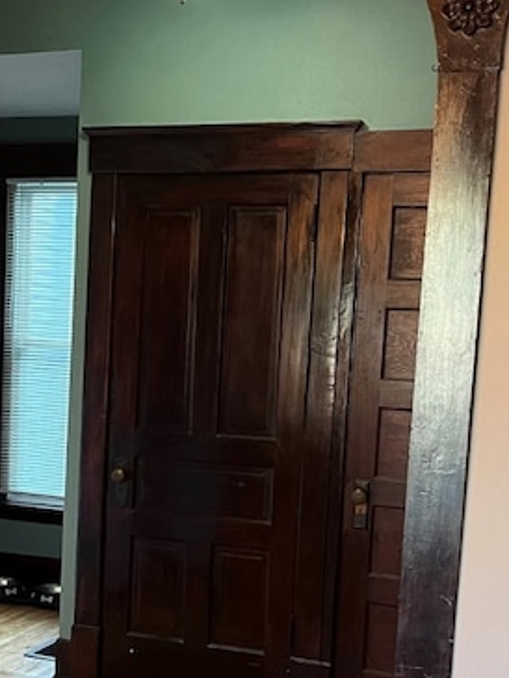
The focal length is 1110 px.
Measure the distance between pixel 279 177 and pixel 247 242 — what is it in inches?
10.8

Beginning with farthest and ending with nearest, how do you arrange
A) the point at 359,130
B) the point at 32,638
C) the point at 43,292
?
1. the point at 43,292
2. the point at 32,638
3. the point at 359,130

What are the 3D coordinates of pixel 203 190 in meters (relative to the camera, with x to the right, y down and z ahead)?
(-0.21, -0.58, 4.46)

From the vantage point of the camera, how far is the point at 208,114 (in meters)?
4.45

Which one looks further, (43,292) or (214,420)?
(43,292)

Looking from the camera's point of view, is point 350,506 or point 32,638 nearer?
point 350,506

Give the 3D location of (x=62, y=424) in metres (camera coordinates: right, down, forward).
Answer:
(-1.11, 0.49, 6.31)

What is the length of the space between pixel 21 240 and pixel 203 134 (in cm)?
226

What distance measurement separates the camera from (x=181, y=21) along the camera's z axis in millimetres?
4502

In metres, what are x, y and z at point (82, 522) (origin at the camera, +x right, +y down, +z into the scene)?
(-0.72, 0.77, 4.59)

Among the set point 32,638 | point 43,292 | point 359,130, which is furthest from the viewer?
point 43,292

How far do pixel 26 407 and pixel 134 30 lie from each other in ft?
8.46

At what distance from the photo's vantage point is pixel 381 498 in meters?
4.24

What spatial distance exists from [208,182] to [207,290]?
1.39 ft

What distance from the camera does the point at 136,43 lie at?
4547 mm

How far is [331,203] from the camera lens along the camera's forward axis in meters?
4.31

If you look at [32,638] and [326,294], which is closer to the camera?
[326,294]

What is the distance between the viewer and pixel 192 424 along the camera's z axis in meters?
4.49

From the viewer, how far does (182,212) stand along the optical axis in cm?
448

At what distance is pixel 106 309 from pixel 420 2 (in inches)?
65.1

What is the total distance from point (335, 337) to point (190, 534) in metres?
0.99

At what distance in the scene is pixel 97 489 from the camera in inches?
180

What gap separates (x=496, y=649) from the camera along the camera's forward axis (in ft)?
6.31
